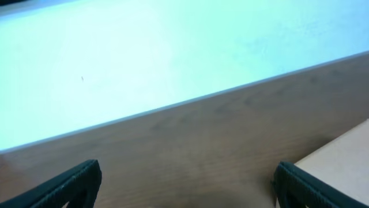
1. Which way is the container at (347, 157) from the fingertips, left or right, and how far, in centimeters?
Looks like 22.7 centimeters to the right.
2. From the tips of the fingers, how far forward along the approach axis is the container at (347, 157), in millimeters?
It's 130 millimeters.
